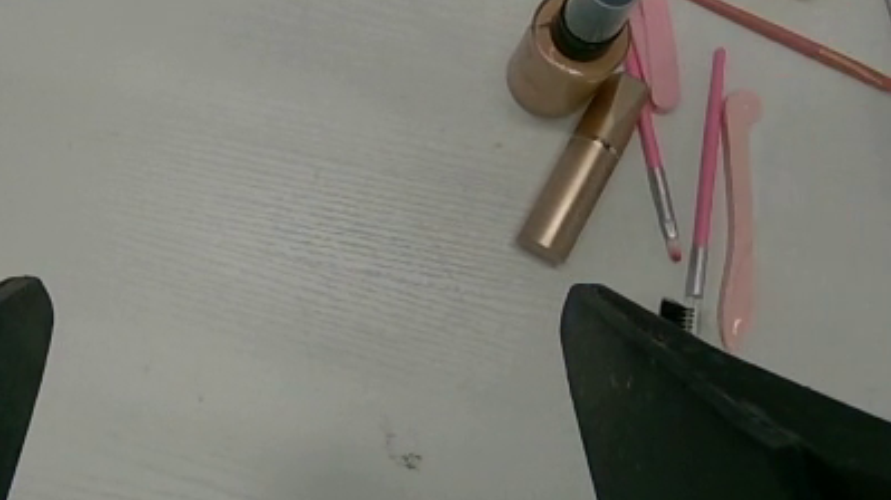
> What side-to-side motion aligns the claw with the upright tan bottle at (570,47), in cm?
8.5 cm right
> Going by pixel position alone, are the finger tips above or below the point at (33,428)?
above
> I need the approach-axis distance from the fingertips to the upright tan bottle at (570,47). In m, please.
0.149 m
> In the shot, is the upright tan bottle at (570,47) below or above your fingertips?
above
